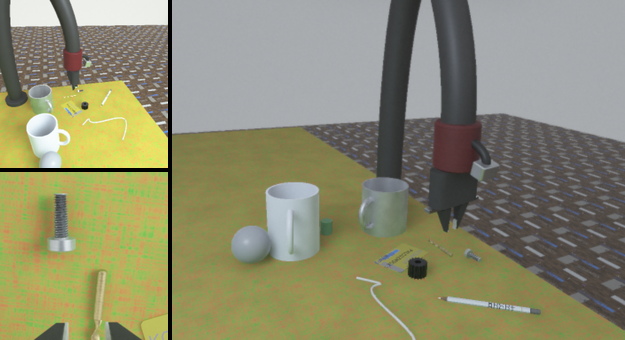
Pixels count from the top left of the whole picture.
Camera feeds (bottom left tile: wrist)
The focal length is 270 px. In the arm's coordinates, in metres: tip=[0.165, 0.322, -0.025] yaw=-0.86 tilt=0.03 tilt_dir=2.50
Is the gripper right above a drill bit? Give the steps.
Drill bit: pixel (99, 302)
Going straight down, the gripper lands at: (88, 294)
Offset right in the picture: about 0.007 m
Offset up in the picture: about -0.002 m
Picture right, in the arm's axes = (cos(yaw), sin(yaw)) = (cos(-0.86), sin(-0.86)) = (0.652, -0.758)
Picture up, in the arm's axes = (-sin(yaw), cos(yaw)) = (0.758, 0.652)
Move = offset right * picture right + offset up * picture up = 0.007 * (0.652, -0.758) + (-0.002) * (0.758, 0.652) = (0.003, -0.007) m
Goal = tip + move = (0.165, 0.322) + (0.003, -0.007) = (0.168, 0.315) m
Distance to move = sqrt(0.003^2 + (-0.007)^2) = 0.008 m
Lined up (within 0.02 m)? 0.008 < 0.02, so yes
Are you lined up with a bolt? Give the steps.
Bolt: pixel (61, 227)
Going straight down, the gripper lands at: (88, 294)
Offset right in the picture: about -0.013 m
Offset up in the picture: about 0.042 m
Picture right, in the arm's axes = (cos(yaw), sin(yaw)) = (cos(-0.86), sin(-0.86)) = (0.652, -0.758)
Picture up, in the arm's axes = (-sin(yaw), cos(yaw)) = (0.758, 0.652)
Move = offset right * picture right + offset up * picture up = -0.013 * (0.652, -0.758) + 0.042 * (0.758, 0.652) = (0.023, 0.037) m
Goal = tip + move = (0.165, 0.322) + (0.023, 0.037) = (0.188, 0.359) m
Distance to move = sqrt(0.023^2 + 0.037^2) = 0.044 m
Lined up (within 0.02 m)? 0.044 >= 0.02, so no
